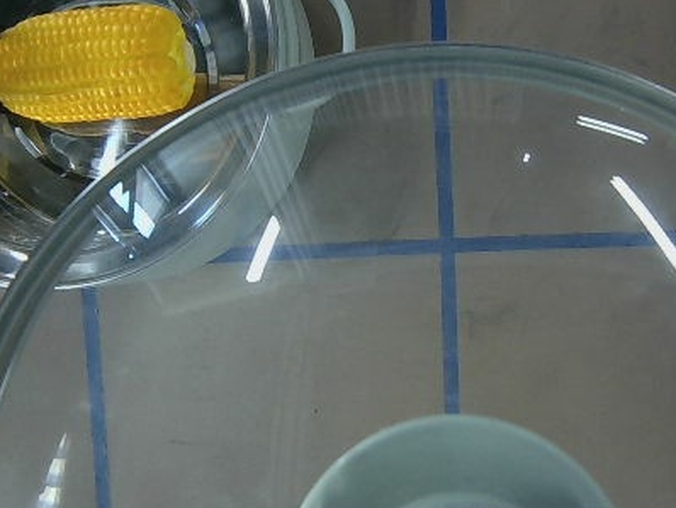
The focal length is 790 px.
Which is nearer to the camera, would you say: the point at <422, 34> or the point at <11, 245>?
the point at <11, 245>
Which would the camera see as farther away: the point at <416, 456> or the point at <399, 208>?
the point at <399, 208>
For this image, determine the depth of the point at <478, 228>. No need to be exact.
49 centimetres
how far is it the point at <478, 228> to the point at <416, 456>
No need to be exact.
35 centimetres
What's the camera's distance to the point at <22, 201>? No need to be exact.
49 centimetres
Could you estimate how far the point at <175, 372> is from the camera? No need to be exact.
47 centimetres
Between the point at <22, 201> and the point at <11, 245>, how far is it? No need to be exact.
6 centimetres
